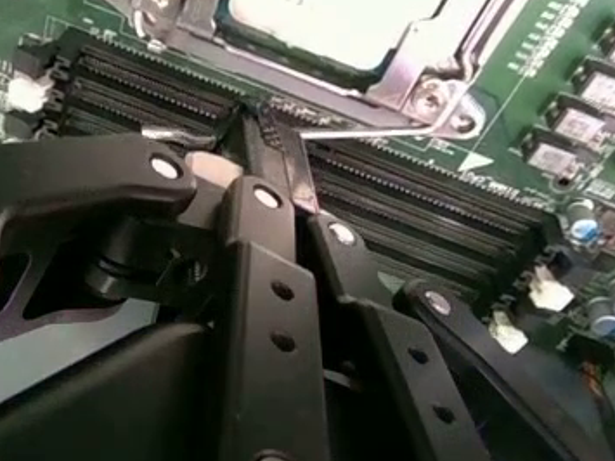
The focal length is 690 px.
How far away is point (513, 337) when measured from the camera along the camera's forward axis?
0.206 meters

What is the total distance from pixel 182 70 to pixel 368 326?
0.104 meters

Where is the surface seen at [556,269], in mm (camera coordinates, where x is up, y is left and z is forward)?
(-10, -64, 191)

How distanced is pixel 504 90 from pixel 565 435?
0.312 feet

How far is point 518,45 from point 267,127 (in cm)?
6.4

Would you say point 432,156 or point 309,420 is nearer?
point 309,420

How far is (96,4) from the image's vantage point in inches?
6.59

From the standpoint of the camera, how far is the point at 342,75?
171 millimetres

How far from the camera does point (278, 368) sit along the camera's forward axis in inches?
3.13

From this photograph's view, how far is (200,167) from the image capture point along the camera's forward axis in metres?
0.127

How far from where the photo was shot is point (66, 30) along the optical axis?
17.1 centimetres

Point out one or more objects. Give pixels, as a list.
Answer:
- thin wire lever (354, 132)

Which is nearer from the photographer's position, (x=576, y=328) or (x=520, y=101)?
(x=520, y=101)

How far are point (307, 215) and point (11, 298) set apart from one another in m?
0.059

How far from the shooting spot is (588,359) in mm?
232

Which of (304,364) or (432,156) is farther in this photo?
(432,156)

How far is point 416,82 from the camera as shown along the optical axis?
170mm

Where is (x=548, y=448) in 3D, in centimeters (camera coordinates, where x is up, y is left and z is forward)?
(-3.0, -3.3, 10.3)
